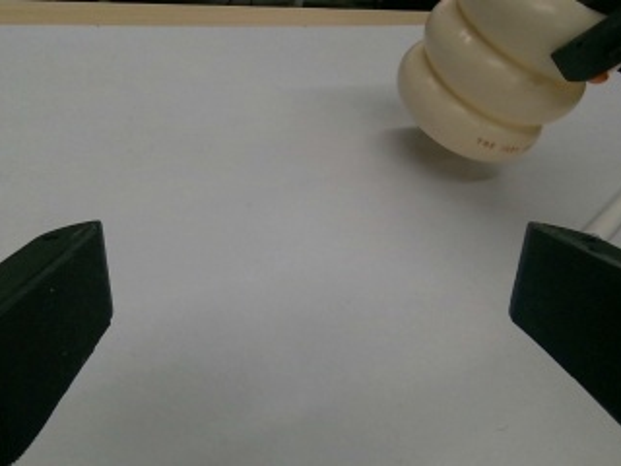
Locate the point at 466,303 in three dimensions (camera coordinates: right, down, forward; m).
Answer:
(0.083, 0.038, 0.231)

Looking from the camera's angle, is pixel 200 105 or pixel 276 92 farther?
pixel 276 92

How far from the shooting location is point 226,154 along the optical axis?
0.27 meters

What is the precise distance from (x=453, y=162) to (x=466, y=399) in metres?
0.19

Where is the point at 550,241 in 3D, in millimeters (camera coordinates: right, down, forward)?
(48, 2, 87)

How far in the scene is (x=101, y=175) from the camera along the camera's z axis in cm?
22.7

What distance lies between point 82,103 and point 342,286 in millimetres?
204

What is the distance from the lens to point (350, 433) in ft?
0.55

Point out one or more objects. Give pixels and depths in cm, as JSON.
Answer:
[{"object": "cup", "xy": [484, 88], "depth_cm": 23.3}, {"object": "marker", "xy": [618, 204], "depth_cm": 32.1}]

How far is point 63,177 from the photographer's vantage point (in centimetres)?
21.8

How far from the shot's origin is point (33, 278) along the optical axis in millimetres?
65

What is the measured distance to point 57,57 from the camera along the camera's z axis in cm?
29.2

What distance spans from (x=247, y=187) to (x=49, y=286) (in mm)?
186

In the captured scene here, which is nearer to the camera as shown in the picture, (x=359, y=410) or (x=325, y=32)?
(x=359, y=410)

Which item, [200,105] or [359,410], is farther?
[200,105]

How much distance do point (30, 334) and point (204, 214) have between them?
0.17m

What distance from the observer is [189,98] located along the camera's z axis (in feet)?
0.98

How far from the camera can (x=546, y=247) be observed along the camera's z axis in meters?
0.09
